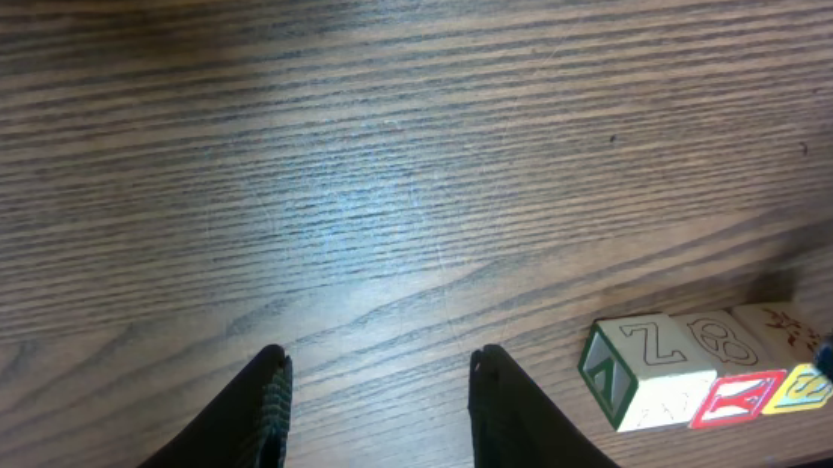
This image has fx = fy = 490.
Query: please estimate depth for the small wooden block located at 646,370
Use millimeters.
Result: Around 169 mm.
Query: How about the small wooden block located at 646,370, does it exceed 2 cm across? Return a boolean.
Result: True
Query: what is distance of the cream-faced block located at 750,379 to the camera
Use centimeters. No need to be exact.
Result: Around 17 cm.
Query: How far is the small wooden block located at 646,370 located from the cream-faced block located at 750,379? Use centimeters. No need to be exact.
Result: Around 4 cm.
